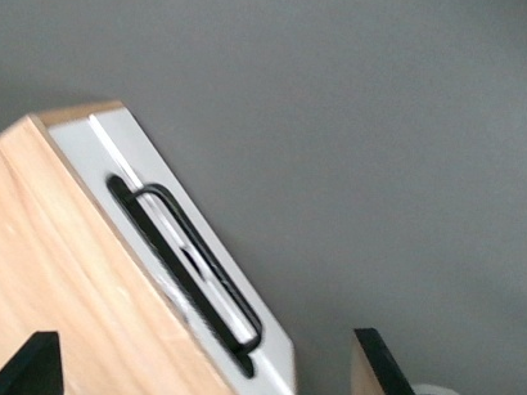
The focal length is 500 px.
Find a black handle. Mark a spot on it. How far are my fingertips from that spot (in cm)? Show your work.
Where the fingertips would meet: at (207, 362), depth ≈ 16.4 cm
Black handle: at (127, 200), depth ≈ 39.4 cm
Ahead = object depth - fingertip depth = 39.4 - 16.4 = 23.0 cm
Right of the fingertips ≈ -7.8 cm
Down from the fingertips ≈ -4.2 cm
Straight-line distance = √(ahead² + right² + down²) = √(23.0² + (-7.8)² + (-4.2)²) = 24.6 cm
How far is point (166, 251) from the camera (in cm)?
40.9
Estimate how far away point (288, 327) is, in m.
0.578
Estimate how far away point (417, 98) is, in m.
0.522
